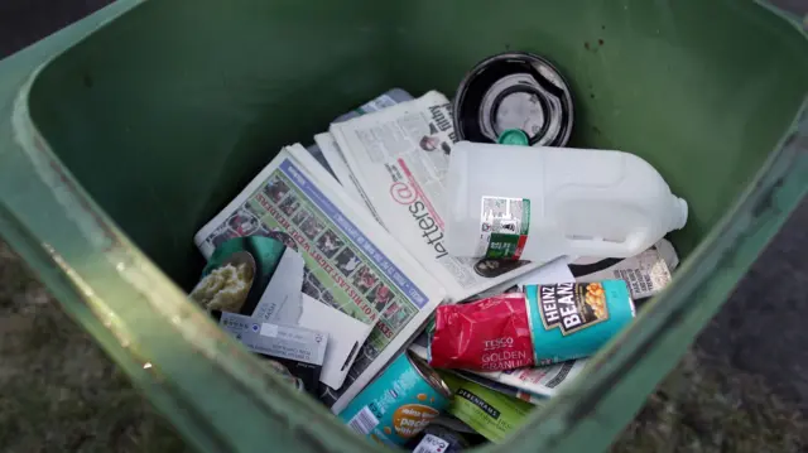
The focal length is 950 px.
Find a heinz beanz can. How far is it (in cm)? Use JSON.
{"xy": [398, 401], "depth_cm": 89.4}
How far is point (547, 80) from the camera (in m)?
1.06
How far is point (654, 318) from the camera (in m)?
0.71
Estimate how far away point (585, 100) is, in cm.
105.9
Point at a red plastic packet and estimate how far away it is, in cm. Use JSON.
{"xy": [482, 335], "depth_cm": 90.1}
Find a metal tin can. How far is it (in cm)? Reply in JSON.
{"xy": [514, 101], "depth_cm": 110.3}
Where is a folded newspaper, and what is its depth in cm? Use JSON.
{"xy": [333, 259], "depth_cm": 102.1}
